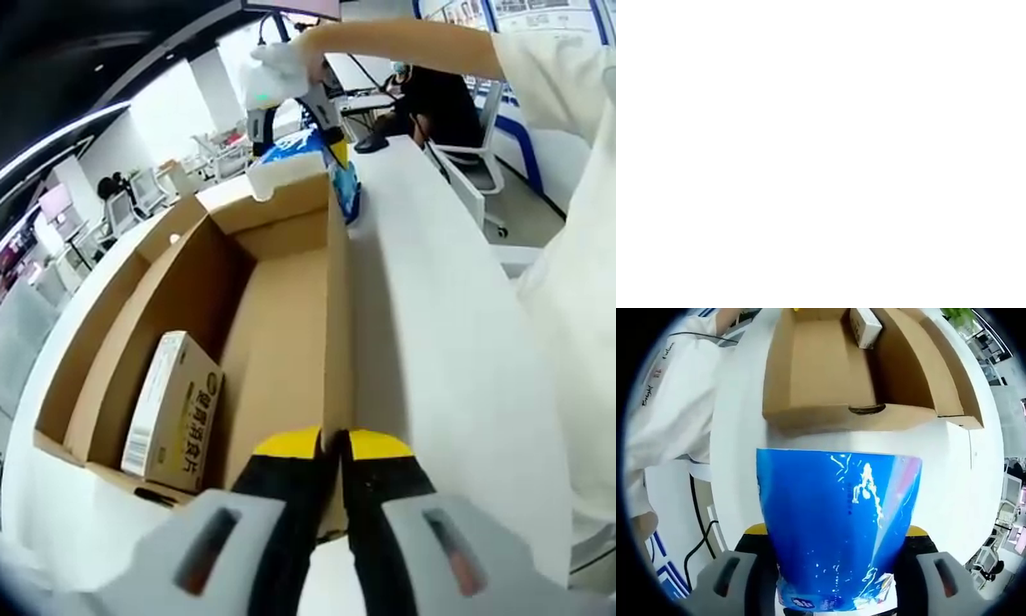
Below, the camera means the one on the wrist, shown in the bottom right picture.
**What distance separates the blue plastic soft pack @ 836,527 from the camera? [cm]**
6.5 cm

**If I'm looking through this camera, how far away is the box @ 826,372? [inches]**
6.8 in

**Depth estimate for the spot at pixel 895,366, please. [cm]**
13.3 cm

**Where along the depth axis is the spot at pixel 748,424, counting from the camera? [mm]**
172 mm

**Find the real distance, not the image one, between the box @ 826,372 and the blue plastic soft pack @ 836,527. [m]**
0.204 m

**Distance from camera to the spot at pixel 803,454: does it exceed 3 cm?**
yes

